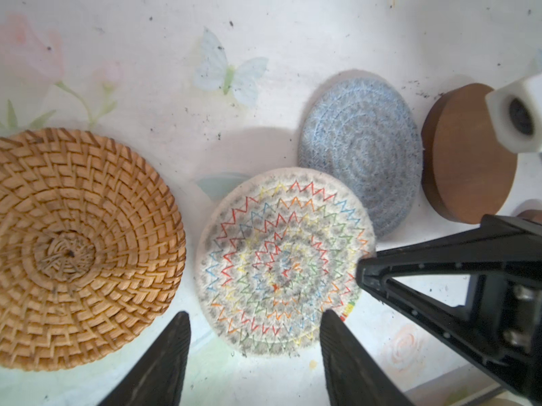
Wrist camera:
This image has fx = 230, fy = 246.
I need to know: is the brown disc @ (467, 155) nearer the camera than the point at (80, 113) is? no
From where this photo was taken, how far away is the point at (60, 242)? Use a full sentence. The distance from the camera to the point at (60, 242) is 102 mm.
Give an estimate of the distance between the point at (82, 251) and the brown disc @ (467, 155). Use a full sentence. The vector from the point at (82, 251) to the brown disc @ (467, 155) has a length of 276 mm.
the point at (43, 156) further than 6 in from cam no
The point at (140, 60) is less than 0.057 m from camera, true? no
